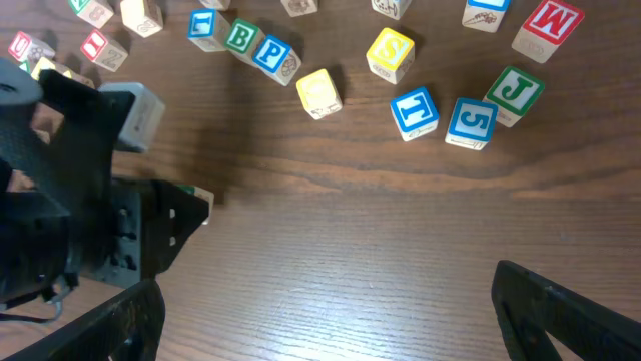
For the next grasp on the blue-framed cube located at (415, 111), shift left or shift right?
Right
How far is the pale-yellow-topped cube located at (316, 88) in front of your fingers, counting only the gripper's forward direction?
About 8.6 inches
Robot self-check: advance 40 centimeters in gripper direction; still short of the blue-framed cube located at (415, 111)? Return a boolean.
False
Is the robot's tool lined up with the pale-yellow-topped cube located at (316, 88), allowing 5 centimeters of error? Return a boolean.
True
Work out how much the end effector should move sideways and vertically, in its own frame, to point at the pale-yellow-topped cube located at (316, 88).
Left: 0.1 inches, then up: 1.0 inches
